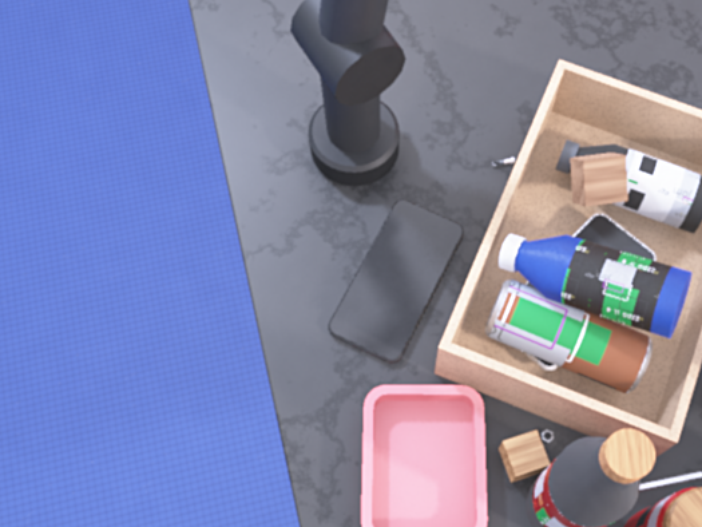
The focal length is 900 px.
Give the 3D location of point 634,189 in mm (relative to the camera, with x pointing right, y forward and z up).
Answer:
(255, 793, 67)

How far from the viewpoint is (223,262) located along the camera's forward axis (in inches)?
66.59

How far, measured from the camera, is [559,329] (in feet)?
2.380

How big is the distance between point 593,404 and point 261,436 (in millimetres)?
954

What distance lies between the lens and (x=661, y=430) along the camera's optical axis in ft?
2.232

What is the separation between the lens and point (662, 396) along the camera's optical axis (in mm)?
763

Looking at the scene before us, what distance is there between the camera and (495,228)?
0.753 meters

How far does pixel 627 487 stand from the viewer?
55.9cm

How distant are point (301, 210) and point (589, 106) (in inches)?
11.45

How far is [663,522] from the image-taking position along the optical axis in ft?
1.988

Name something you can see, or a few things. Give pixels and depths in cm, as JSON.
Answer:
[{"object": "phone", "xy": [396, 281], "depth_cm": 81.0}, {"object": "can", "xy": [570, 337], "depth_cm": 72.4}]

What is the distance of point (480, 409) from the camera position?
744 mm

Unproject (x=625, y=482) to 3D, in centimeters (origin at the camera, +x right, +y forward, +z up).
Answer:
(16.5, 52.7, -13.2)
